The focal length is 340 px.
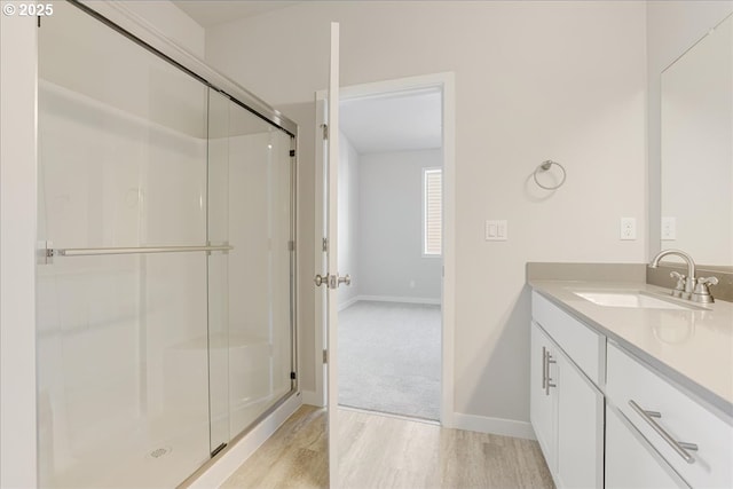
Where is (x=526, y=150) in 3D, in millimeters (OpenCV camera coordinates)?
(894, -526, 1891)

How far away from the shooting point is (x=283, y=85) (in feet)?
7.70

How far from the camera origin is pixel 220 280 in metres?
2.02

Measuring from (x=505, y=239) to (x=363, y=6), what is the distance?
1719 millimetres

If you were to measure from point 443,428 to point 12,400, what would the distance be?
194 centimetres

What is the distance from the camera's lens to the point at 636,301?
150 cm

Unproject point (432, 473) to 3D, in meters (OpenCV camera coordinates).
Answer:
(0.31, 1.09, 1.61)

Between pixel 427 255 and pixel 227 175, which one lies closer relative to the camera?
pixel 227 175

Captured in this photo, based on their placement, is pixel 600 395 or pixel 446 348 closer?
pixel 600 395

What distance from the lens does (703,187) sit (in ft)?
4.77

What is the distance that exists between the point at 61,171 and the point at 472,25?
219 centimetres

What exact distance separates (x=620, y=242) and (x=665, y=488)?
1435 mm

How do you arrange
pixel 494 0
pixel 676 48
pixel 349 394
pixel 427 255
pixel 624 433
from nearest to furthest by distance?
pixel 624 433 → pixel 676 48 → pixel 494 0 → pixel 349 394 → pixel 427 255

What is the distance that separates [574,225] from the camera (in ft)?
6.04

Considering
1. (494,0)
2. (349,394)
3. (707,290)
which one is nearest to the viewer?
(707,290)

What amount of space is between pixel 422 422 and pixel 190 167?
2030 millimetres

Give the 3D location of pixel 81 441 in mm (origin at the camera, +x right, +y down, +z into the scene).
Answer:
(-1241, 859, 1473)

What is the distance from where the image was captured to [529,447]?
1.82 metres

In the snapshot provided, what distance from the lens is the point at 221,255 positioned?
2008mm

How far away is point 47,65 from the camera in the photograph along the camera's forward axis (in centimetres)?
128

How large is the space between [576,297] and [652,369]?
67 centimetres

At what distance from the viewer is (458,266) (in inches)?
78.4

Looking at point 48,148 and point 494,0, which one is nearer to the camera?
point 48,148
